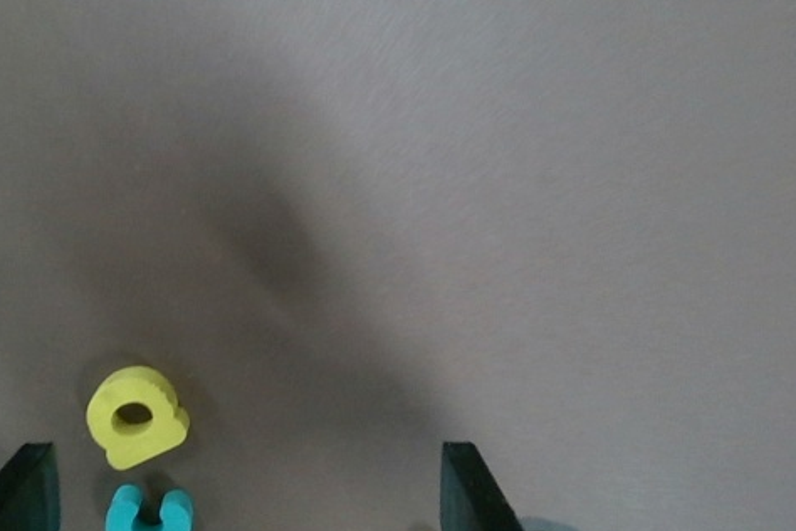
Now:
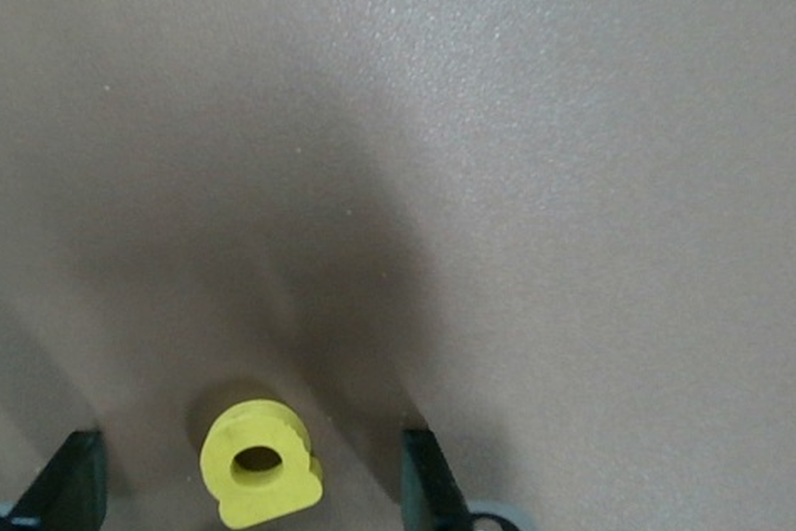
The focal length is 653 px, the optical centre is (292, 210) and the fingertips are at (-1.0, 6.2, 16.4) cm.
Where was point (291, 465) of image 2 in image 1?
[159, 414]
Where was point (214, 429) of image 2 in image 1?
[96, 392]
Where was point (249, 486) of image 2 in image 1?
[128, 435]
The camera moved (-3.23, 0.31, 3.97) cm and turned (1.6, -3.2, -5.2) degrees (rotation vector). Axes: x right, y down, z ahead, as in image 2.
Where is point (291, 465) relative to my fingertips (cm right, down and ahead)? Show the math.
In image 1: (159, 414)
Lens distortion: small
Without the rotation = (159, 414) rotated by (-1.6, 3.2, 5.2) degrees = (177, 421)
Disparity in x = 177 - 291 = -114 px
Pixels from centre = 177 - 292 = -115 px
Depth = (focal length * move right - pixels from centre * move ahead) / disparity = (653 * (-3.23) - (-115) * 3.97) / (-114) = (-2109.19 - (-456.55)) / (-114) = -1652.64 / (-114) = 14.5 cm
Right of the camera = (x - centre x) * depth / focal length = (291 - 292) * 14.5 / 653 = 0.0 cm
Down from the camera = (y - centre y) * depth / focal length = (465 - 210) * 14.5 / 653 = 5.7 cm
Offset = (right, down, depth) - fingertips = (0.0, 5.7, 14.5) - (-1.0, 6.2, 16.4) = (1.0, -0.5, -1.9) cm
Between the fingers? yes
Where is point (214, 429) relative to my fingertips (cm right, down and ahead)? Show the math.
In image 1: (96, 392)
Lens distortion: small
Without the rotation = (96, 392) rotated by (-1.6, 3.2, 5.2) degrees = (117, 392)
Disparity in x = 117 - 214 = -97 px
Pixels from centre = 117 - 292 = -175 px
Depth = (focal length * move right - pixels from centre * move ahead) / disparity = (653 * (-3.23) - (-175) * 3.97) / (-97) = (-2109.19 - (-694.75)) / (-97) = -1414.44 / (-97) = 14.6 cm
Right of the camera = (x - centre x) * depth / focal length = (214 - 292) * 14.6 / 653 = -1.7 cm
Down from the camera = (y - centre y) * depth / focal length = (429 - 210) * 14.6 / 653 = 4.9 cm
Offset = (right, down, depth) - fingertips = (-1.7, 4.9, 14.6) - (-1.0, 6.2, 16.4) = (-0.7, -1.3, -1.8) cm
Between the fingers? maybe
